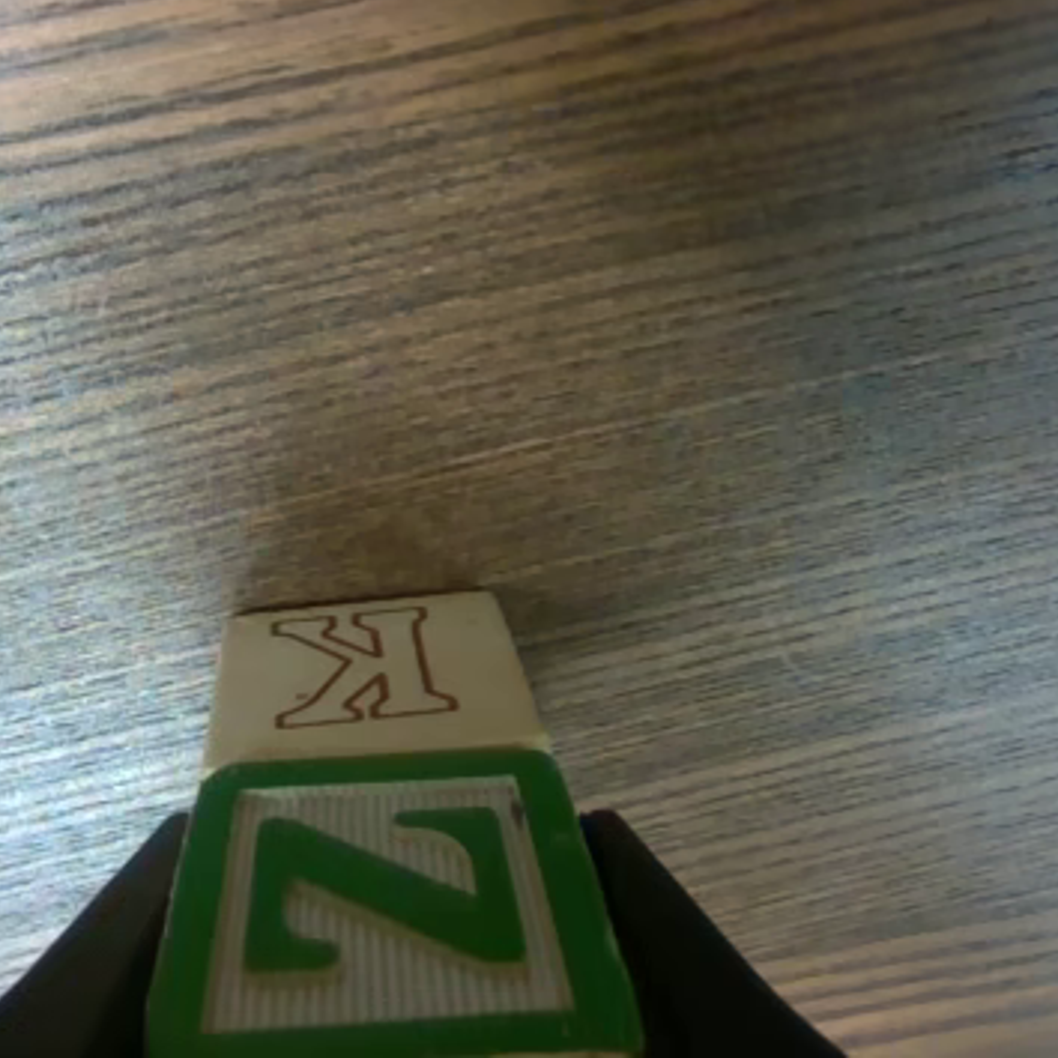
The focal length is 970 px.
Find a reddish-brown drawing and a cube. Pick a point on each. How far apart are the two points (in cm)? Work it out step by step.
Reddish-brown drawing: pixel (384, 673), depth: about 9.5 cm
Cube: pixel (390, 927), depth: about 6.7 cm
Offset across the image: about 1.3 cm
Depth offset = 9.5 - 6.7 = 2.8 cm
Distance = sqrt(offset across the image^2 + depth offset^2) = sqrt(1.3^2 + 2.8^2) = 3.1 cm
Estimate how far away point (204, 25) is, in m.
0.088
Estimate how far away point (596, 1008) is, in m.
0.061
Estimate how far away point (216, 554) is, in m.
0.108
